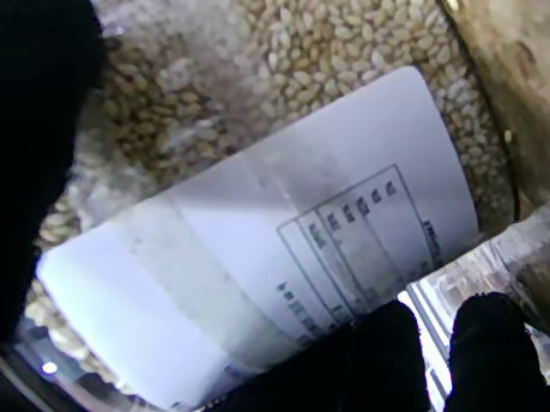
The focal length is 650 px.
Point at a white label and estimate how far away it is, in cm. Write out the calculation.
Pixel: (266, 253)
Edges: (89, 346), (456, 155)
Size in pixels = sqrt((456 - 89)^2 + (346 - 155)^2) = 414 px
True size ≈ 6.0 cm
Distance = focal length * true size / size in pixels = 650 * 6.0 / 414 = 9.4 cm
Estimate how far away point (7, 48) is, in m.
0.068
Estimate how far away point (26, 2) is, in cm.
7.1
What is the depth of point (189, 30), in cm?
9.0
